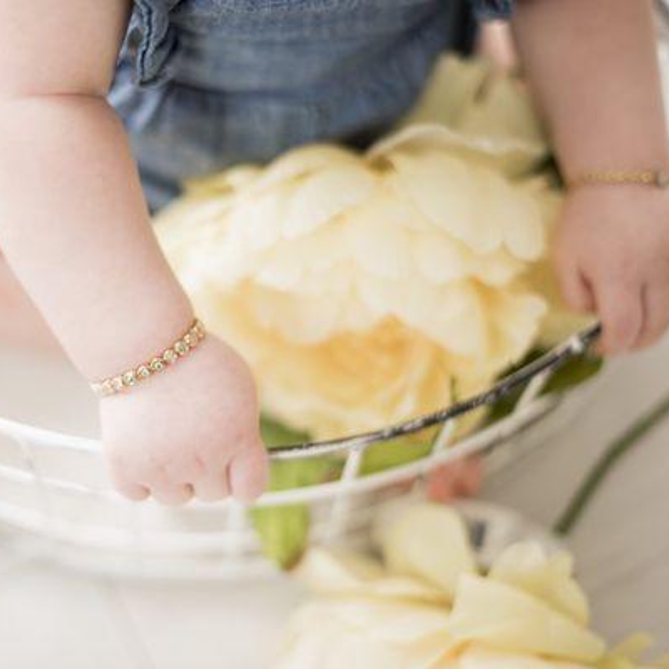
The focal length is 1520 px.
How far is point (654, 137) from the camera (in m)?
0.588
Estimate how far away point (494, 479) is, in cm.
68.7
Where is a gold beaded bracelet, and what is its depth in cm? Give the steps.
Location: (153, 363)
Edges: (99, 395), (204, 331)
Apparent span = sqrt((204 - 99)**2 + (395 - 331)**2) = 123 px
Real span ~ 4.3 cm
Distance = focal length * real span / apparent span = 1520 * 4.3 / 123 = 53.1 cm
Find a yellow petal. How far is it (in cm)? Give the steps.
Location: (519, 623)
Edges: (455, 601), (602, 651)
Apparent span = sqrt((602 - 455)**2 + (651 - 601)**2) = 155 px
Real span ~ 5.3 cm
Distance = focal length * real span / apparent span = 1520 * 5.3 / 155 = 52.0 cm
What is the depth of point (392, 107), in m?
0.636
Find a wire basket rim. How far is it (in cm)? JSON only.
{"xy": [94, 445], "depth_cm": 52.6}
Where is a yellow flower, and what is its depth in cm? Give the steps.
Location: (378, 258)
Edges: (224, 335), (546, 174)
Apparent span = sqrt((546 - 224)**2 + (335 - 174)**2) = 360 px
Real span ~ 13.3 cm
Distance = focal length * real span / apparent span = 1520 * 13.3 / 360 = 56.2 cm
